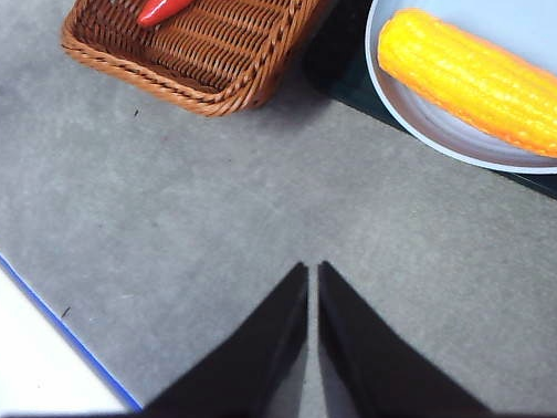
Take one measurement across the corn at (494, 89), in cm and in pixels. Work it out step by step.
Actual size ~ 4.1 cm
Edge pixels: (475, 126), (512, 54)
Size in pixels = sqrt((512 - 475)**2 + (126 - 54)**2) = 81 px
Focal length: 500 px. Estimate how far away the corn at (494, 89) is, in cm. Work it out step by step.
Distance = focal length * actual size / size in pixels = 500 * 4.1 / 81 = 25.3 cm
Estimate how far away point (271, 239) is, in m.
0.315
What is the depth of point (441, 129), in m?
0.293
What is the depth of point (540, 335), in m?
0.245
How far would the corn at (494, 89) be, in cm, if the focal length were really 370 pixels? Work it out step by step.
Distance = focal length * actual size / size in pixels = 370 * 4.1 / 81 = 18.7 cm
